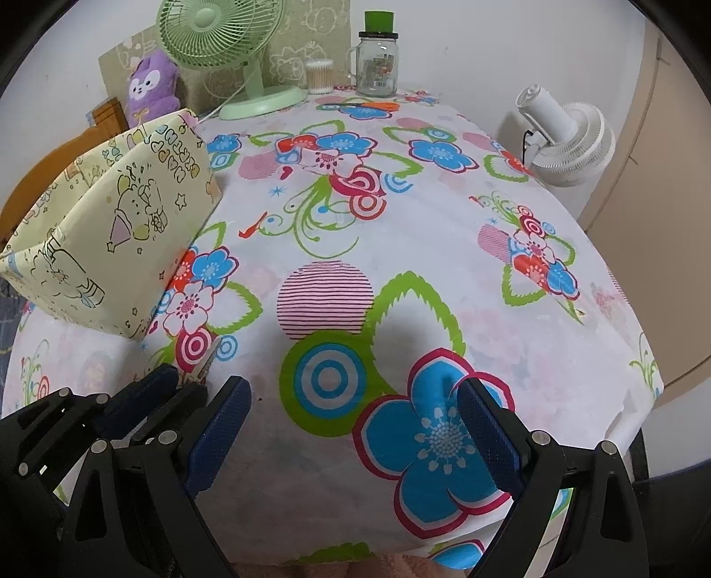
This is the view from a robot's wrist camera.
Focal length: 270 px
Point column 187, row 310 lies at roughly 6in from the camera.
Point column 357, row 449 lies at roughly 5in from the camera.
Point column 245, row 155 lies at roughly 11in from the camera.
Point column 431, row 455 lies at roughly 4in from the camera.
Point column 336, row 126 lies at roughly 12in from the camera.
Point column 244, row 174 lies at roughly 10in from the camera.
